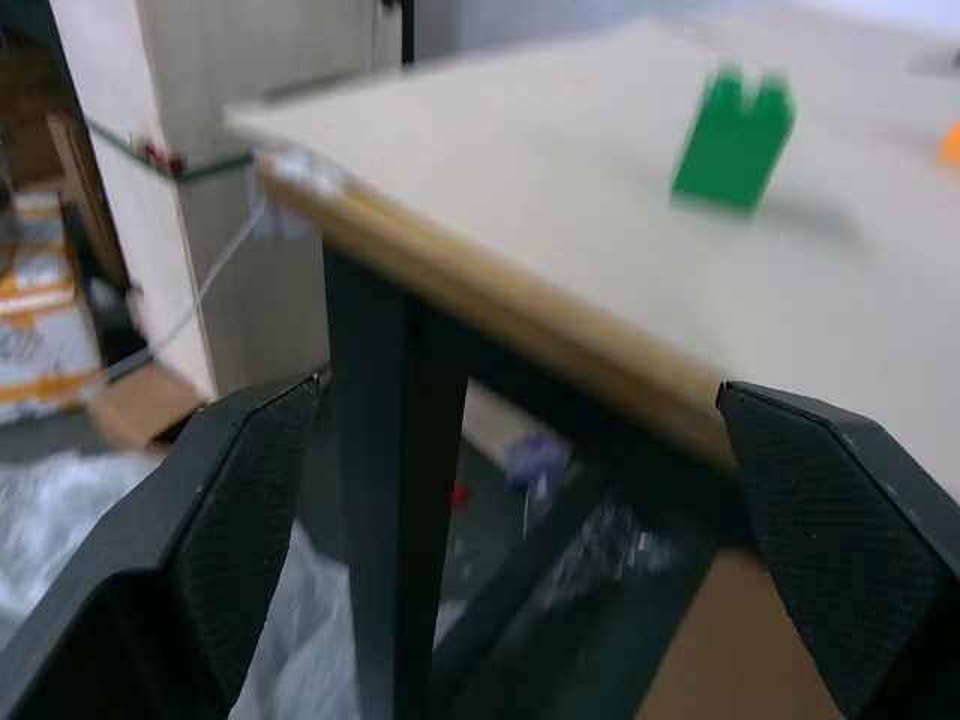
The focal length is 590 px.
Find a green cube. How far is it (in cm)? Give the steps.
Location: (734, 138)
Endpoints: (716, 205), (753, 88)
Span in pixels = √((753 − 716)² + (205 − 88)²) = 123 px
True span ≈ 4.6 cm
Distance from the camera = focal length × true span / span in pixels = 590 × 4.6 / 123 = 22.1 cm
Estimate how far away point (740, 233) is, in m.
0.227
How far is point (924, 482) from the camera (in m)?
0.068
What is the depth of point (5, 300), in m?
0.963
